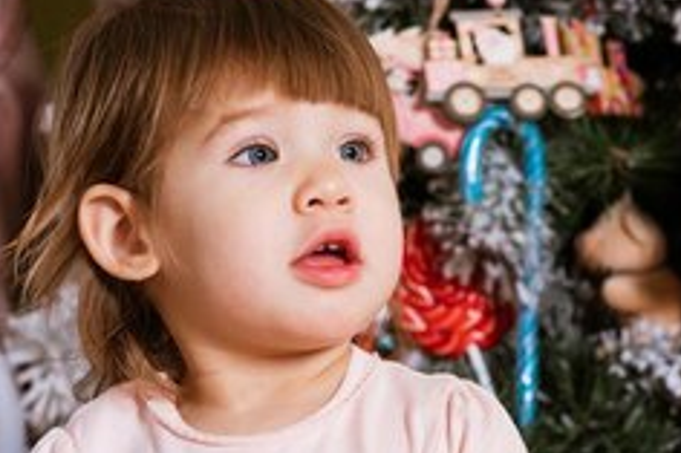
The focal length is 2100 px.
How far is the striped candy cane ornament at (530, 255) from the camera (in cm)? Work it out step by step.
Opposite edges: (522, 117), (522, 426)
True span ≈ 24.4 cm
Apparent span = 426 − 117 = 309 px
Distance from the camera = focal length × true span ÷ apparent span = 2100 × 24.4 ÷ 309 = 165.8 cm
